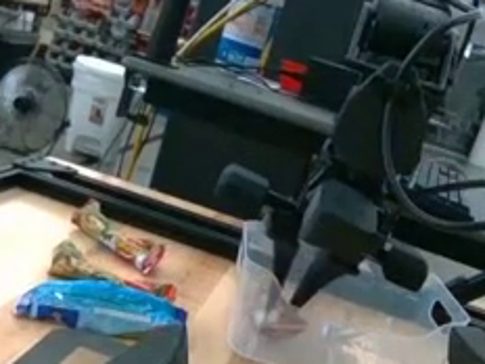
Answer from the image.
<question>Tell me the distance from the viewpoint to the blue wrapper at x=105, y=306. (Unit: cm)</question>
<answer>54.8 centimetres</answer>
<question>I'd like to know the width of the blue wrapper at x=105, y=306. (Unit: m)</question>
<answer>0.045 metres</answer>
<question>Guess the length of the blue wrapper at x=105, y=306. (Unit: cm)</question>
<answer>12.5 centimetres</answer>
